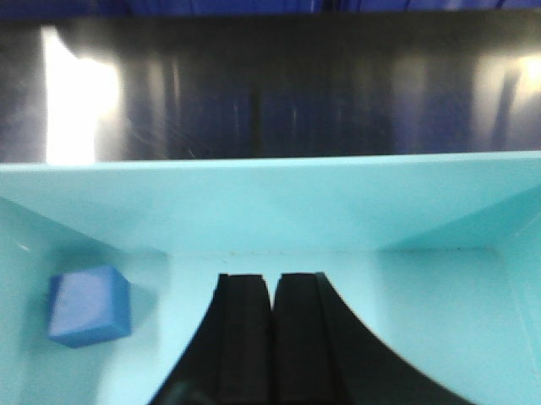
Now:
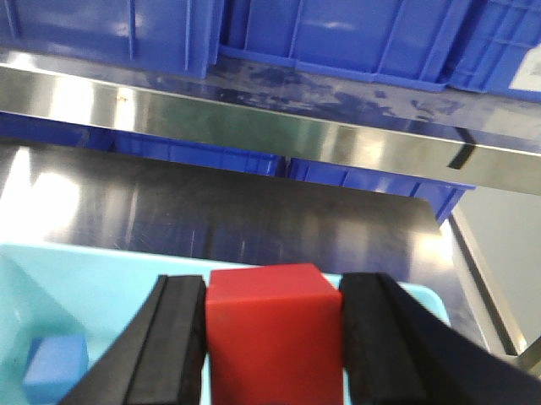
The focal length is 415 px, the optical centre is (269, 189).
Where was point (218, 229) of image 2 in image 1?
[261, 98]
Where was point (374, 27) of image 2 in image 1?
out of view
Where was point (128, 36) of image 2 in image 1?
out of view
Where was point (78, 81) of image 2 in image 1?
out of view
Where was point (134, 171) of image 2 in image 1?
[141, 37]
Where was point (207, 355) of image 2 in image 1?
on the gripper
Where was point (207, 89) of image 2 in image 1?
out of view
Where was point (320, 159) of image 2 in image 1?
out of view
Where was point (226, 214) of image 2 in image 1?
[268, 76]
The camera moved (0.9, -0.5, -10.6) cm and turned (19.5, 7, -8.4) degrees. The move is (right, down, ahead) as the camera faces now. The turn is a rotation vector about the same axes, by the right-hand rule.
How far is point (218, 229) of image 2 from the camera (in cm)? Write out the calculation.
Same point in image 1: (261, 98)
Lens distortion: small
With the camera's turn undone = (261, 98) rotated by (-19.5, -7, 8.4) degrees = (213, 236)
Shift in y = 236 - 229 = 7 px, too small to triangulate
Depth by eye ≈ 45.7 cm
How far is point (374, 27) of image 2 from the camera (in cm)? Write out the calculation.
Same point in image 1: out of view, so can't triangulate
Depth by eye ≈ 58.6 cm
